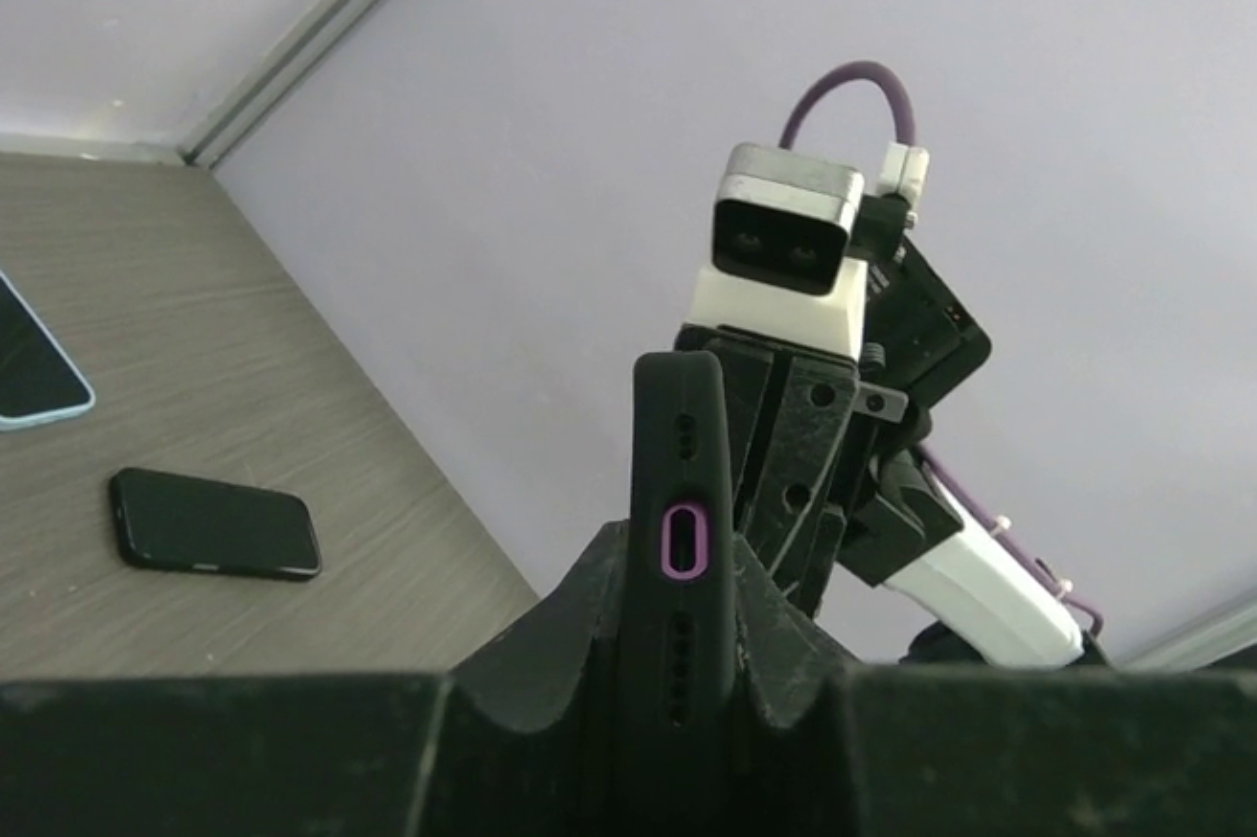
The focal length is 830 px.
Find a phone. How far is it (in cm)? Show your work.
Location: (200, 525)
Edge pixels: (114, 515), (314, 535)
Size in the image = sqrt((314 - 114)^2 + (535 - 515)^2) = 201 px
True size: about 14.9 cm
Depth = focal length * true size / size in the image = 830 * 14.9 / 201 = 61.5 cm
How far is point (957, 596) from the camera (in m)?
0.459
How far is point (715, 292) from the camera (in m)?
0.277
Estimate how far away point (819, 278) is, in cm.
26.3
